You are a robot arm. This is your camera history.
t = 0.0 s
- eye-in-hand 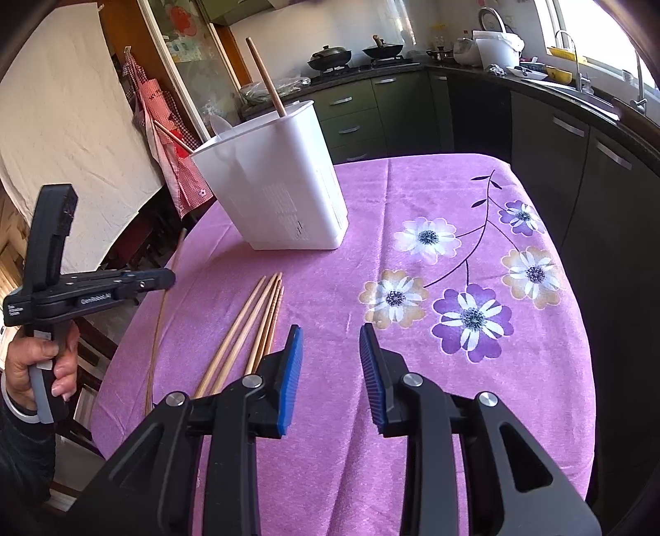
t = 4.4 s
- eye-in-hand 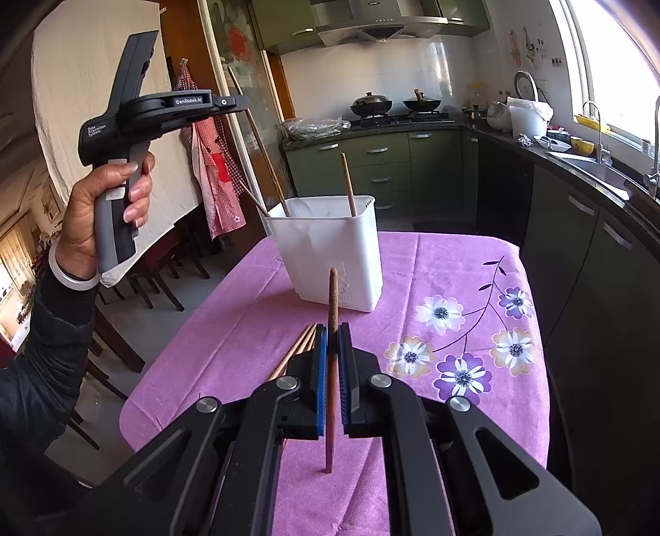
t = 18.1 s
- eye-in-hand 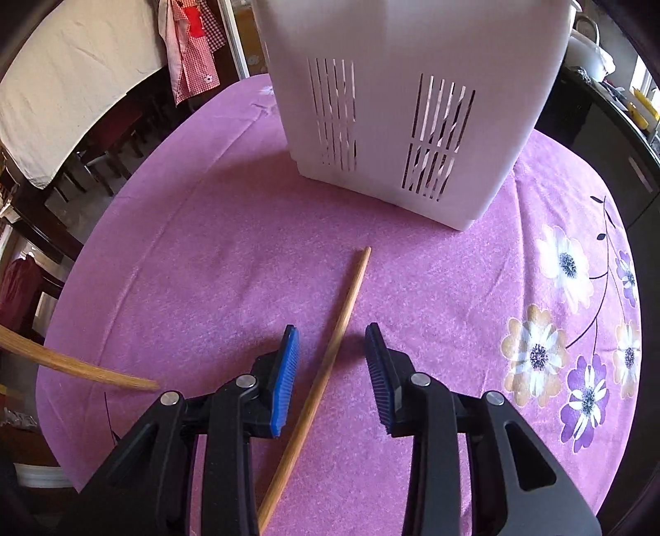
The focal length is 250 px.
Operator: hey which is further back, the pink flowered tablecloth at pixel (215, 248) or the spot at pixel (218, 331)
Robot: pink flowered tablecloth at pixel (215, 248)
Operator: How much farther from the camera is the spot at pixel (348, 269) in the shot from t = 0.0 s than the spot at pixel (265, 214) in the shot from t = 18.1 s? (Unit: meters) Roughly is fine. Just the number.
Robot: 0.10
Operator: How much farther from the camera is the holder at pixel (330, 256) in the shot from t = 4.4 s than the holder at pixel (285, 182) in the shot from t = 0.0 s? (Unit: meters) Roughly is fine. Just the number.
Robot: 0.09
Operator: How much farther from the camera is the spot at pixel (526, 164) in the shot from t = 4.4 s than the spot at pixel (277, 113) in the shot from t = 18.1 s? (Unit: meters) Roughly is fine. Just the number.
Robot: 0.51
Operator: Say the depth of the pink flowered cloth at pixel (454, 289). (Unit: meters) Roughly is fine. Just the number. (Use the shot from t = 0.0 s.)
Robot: 0.21
